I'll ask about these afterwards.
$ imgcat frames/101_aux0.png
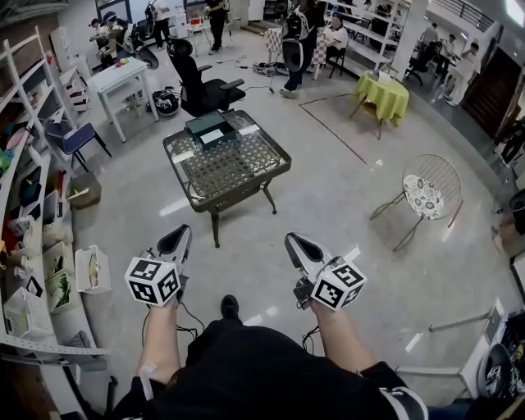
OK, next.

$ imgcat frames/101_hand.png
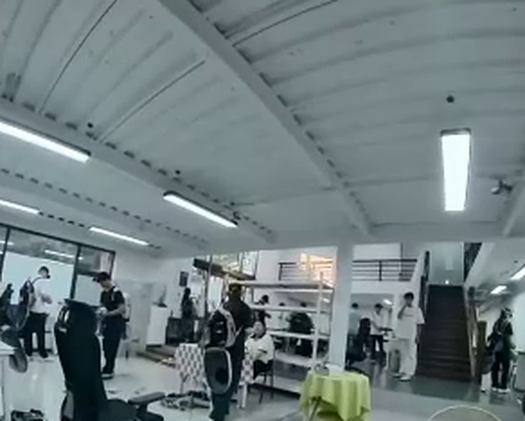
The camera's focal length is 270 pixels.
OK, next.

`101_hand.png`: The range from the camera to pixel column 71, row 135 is 2.75 m.
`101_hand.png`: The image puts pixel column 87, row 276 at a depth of 5.25 m.
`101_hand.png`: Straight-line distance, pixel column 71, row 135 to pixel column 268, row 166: 2.16 m.
